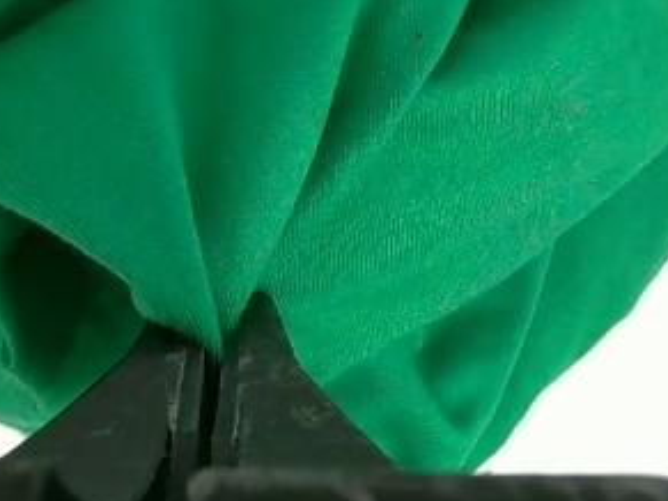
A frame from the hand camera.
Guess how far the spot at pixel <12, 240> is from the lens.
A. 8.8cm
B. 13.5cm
B.
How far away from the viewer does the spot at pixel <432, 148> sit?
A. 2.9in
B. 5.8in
B.
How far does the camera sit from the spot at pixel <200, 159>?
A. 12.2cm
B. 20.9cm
A.
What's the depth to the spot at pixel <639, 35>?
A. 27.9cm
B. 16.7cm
B.
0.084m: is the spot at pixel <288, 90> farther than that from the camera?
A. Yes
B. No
A.
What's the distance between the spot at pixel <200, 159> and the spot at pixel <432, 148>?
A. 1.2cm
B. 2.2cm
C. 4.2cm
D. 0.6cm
C.
